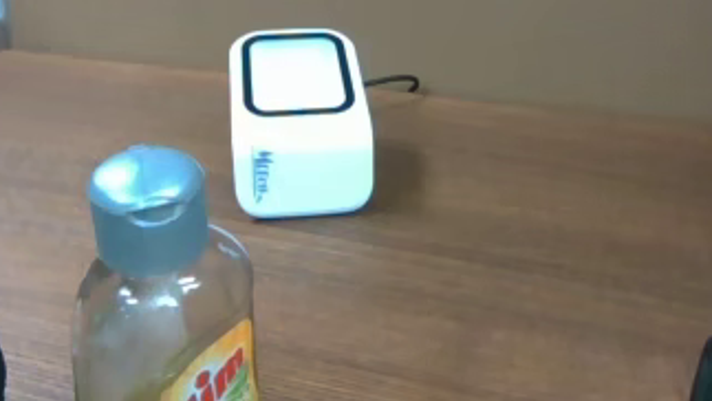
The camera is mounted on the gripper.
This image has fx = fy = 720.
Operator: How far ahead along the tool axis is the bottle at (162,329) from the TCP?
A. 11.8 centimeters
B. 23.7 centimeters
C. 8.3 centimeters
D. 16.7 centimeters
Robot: C. 8.3 centimeters
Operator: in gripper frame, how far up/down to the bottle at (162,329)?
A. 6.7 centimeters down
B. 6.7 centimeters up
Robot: A. 6.7 centimeters down
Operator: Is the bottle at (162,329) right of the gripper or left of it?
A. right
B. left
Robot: B. left
